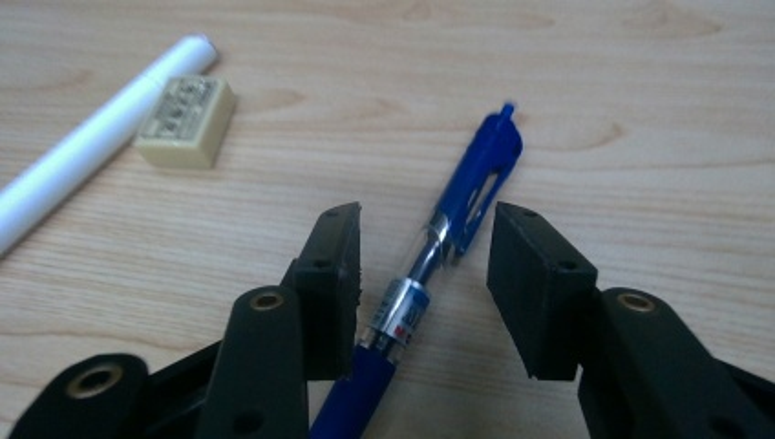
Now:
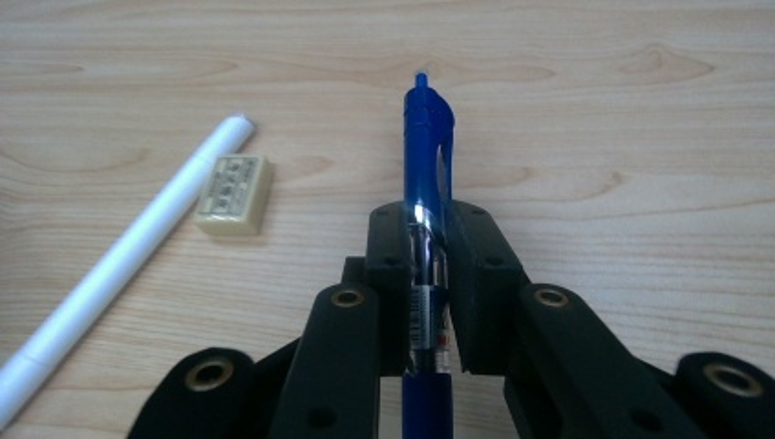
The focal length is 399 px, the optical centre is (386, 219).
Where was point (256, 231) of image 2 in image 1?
[210, 164]
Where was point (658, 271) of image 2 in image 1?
[660, 227]
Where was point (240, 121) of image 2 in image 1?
[201, 43]
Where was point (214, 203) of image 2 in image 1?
[161, 126]
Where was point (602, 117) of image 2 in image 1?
[602, 69]
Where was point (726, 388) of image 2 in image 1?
on the gripper
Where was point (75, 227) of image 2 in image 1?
out of view
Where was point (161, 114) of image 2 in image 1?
[110, 35]
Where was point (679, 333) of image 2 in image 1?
[681, 293]
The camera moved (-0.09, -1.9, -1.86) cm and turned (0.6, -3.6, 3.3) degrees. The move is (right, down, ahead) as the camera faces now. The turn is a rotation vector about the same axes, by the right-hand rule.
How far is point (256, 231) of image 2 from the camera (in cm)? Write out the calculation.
Match in image 1: (210, 164)
Lens distortion: small
Without the rotation = (210, 164) rotated by (-0.6, 3.6, -3.3) degrees = (237, 179)
Shift in y = 179 − 231 = -52 px
Pixels from centre = 179 − 219 = -40 px
Depth = (focal length × move down − pixels from centre × move ahead) ÷ shift = (399 × (-1.9) − (-40) × (-1.86)) ÷ (-52) = (-758.1 − 74.4) ÷ (-52) = -832.5 ÷ (-52) = 16.0 cm
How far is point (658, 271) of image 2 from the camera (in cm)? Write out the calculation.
Match in image 1: (660, 227)
Lens distortion: small
Without the rotation = (660, 227) rotated by (-0.6, 3.6, -3.3) degrees = (699, 214)
Shift in y = 214 − 271 = -57 px
Pixels from centre = 214 − 219 = -5 px
Depth = (focal length × move down − pixels from centre × move ahead) ÷ shift = (399 × (-1.9) − (-5) × (-1.86)) ÷ (-57) = (-758.1 − 9.3) ÷ (-57) = -767.4 ÷ (-57) = 13.5 cm
